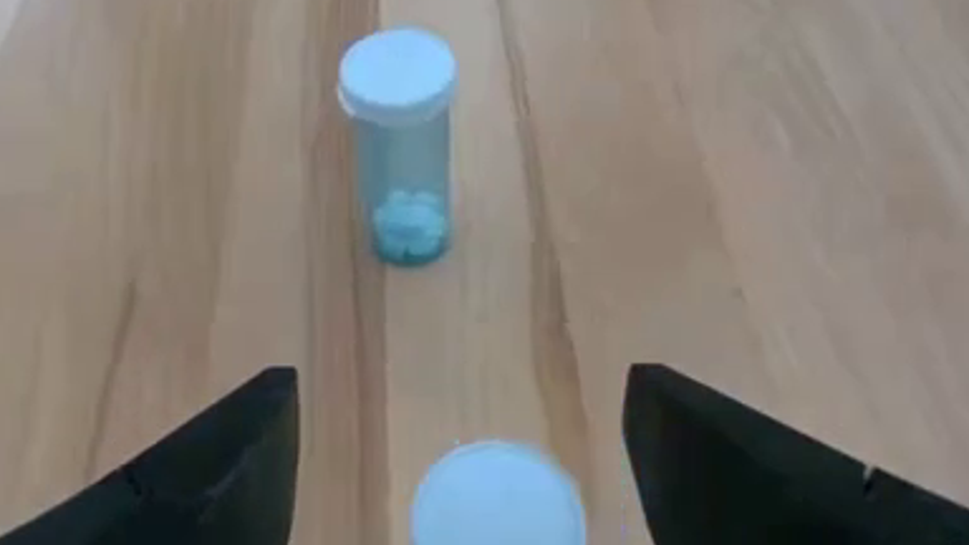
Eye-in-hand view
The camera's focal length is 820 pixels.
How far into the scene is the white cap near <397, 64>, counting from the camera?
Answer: approx. 18.3 centimetres
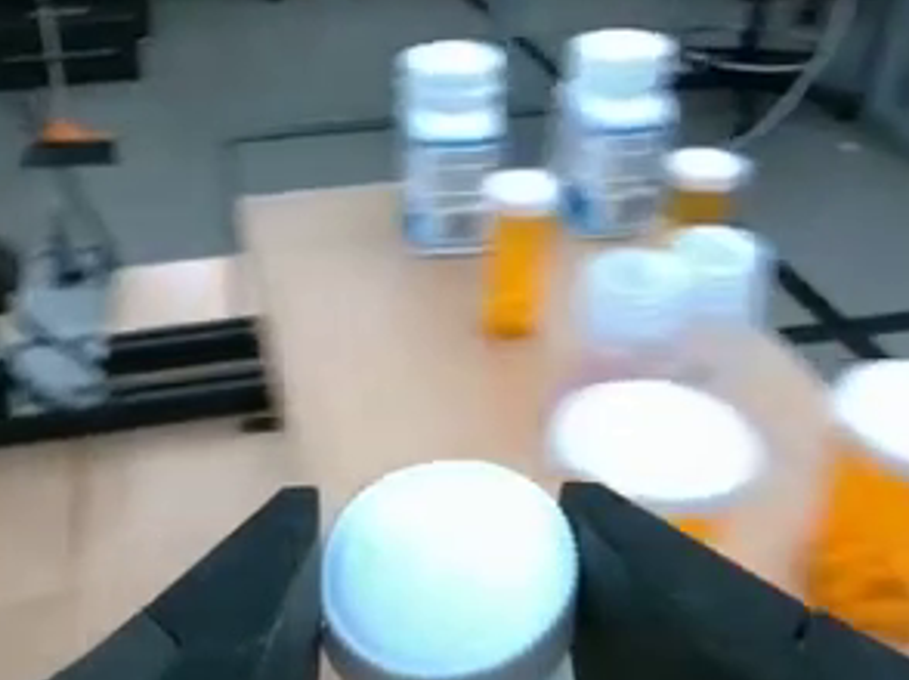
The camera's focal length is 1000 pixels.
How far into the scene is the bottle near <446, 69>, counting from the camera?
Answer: approx. 40.9 centimetres
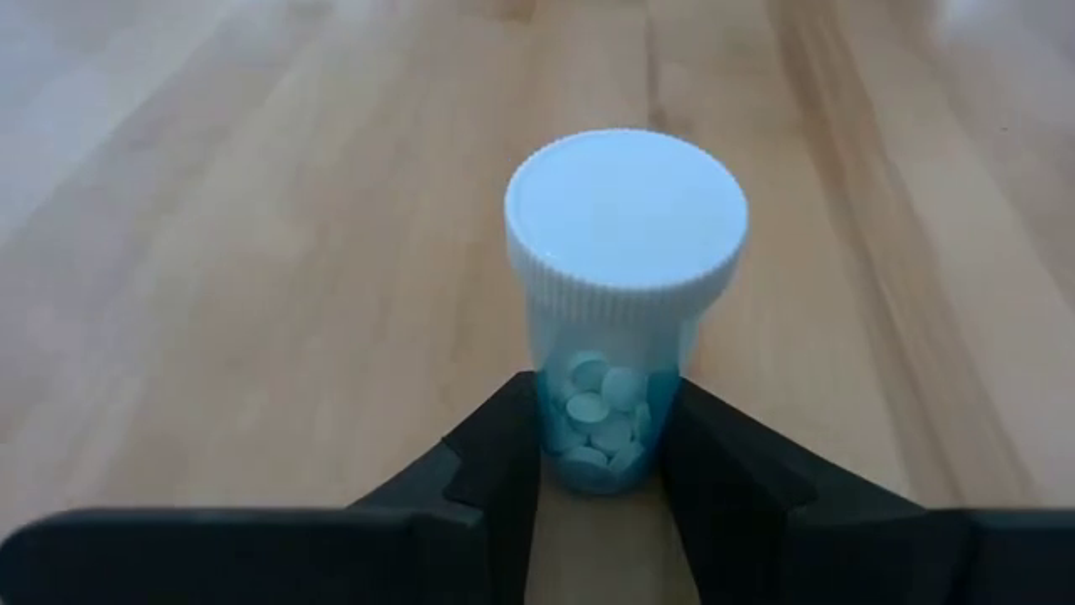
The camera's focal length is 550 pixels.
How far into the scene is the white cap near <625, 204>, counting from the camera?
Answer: approx. 6.4 centimetres
